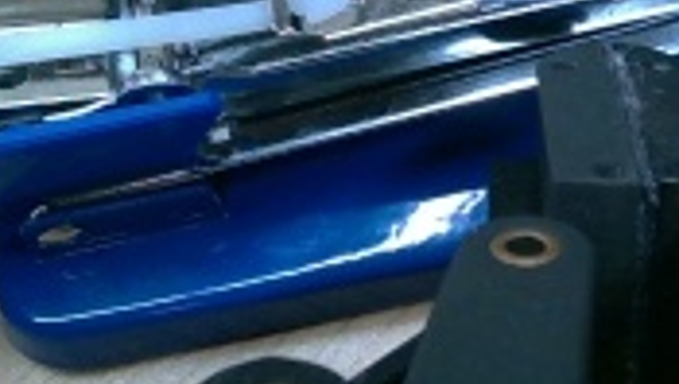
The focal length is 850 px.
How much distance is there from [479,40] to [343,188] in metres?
0.03

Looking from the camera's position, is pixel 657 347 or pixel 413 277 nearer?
pixel 657 347

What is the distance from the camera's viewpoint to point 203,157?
4.03 inches

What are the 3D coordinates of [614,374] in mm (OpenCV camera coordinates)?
(25, 17, 76)

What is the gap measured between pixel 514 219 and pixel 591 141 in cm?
1.0

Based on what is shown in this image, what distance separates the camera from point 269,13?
99 millimetres

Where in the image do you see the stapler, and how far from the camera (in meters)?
(479, 122), 0.105 meters

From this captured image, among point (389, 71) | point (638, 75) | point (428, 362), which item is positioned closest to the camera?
point (428, 362)

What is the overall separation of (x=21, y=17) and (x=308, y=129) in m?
0.03

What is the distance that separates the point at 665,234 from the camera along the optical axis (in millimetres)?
69

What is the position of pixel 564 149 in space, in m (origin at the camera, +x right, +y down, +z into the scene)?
(0.020, -0.004, 0.073)

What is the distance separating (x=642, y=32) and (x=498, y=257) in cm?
4.6

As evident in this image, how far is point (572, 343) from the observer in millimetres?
58

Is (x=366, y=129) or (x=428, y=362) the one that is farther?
(x=366, y=129)

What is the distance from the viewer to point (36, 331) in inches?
4.26

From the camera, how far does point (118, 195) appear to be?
0.348ft

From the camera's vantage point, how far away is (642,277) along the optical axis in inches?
2.80

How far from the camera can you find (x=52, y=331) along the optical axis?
0.11m
